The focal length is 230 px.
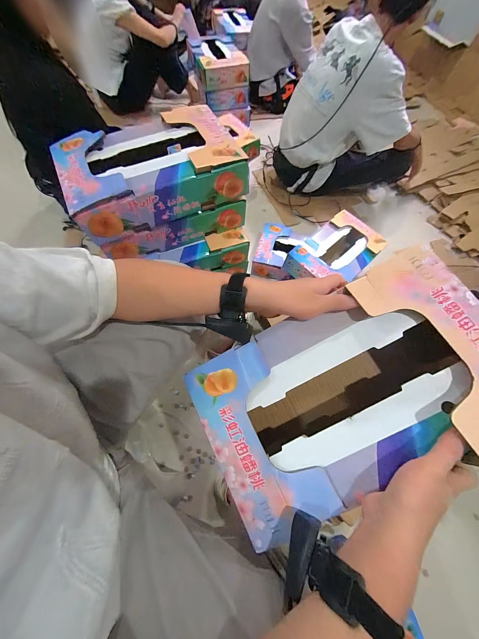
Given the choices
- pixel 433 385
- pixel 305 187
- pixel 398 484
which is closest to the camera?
pixel 398 484

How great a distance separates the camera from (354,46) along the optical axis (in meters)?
0.961

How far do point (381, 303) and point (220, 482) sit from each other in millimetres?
723

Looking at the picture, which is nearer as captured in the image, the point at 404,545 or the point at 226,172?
the point at 404,545

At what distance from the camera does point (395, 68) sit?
0.937 m

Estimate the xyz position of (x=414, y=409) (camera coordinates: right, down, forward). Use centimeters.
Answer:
(22.2, 11.4, 29.2)

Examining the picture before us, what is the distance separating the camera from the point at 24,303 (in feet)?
0.855

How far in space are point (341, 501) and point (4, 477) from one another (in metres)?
0.348

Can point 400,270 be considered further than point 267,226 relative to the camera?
No

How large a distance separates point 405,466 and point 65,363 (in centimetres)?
51.0

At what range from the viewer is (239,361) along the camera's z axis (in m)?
0.350

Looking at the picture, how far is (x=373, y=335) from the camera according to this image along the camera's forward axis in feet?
1.041

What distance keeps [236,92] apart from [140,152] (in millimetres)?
1314

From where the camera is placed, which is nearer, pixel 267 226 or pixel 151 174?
pixel 151 174

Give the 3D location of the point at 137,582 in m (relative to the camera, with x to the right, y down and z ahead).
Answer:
(-0.134, 0.346, 0.303)

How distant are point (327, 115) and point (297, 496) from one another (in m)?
1.443

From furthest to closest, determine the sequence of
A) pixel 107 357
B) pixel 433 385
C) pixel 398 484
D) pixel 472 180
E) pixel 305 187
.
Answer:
1. pixel 472 180
2. pixel 305 187
3. pixel 107 357
4. pixel 433 385
5. pixel 398 484

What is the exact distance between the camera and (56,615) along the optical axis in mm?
203

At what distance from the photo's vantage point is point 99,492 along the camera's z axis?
0.317m

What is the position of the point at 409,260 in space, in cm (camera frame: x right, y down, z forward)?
(23.9, -8.3, 32.3)

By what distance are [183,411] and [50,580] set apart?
0.675 m

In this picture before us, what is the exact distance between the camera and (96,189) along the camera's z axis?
495 mm

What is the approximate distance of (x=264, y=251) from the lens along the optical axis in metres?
1.096
